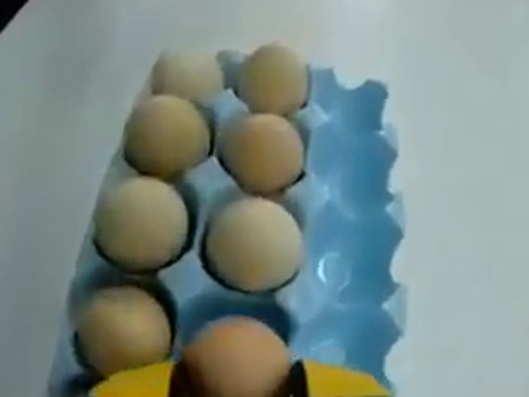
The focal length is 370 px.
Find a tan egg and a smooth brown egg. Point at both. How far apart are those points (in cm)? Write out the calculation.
Tan egg: pixel (143, 215), depth ~ 14.0 cm
Smooth brown egg: pixel (167, 143), depth ~ 15.8 cm
Gap across the image ~ 3.2 cm
Depth gap = 15.8 - 14.0 = 1.8 cm
Distance = sqrt(gap across the image**2 + depth gap**2) = sqrt(3.2**2 + 1.8**2) = 3.7 cm
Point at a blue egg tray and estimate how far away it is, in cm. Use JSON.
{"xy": [340, 316], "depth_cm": 15.1}
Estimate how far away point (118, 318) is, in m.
0.122
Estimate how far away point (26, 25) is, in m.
0.280
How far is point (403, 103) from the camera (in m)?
0.247
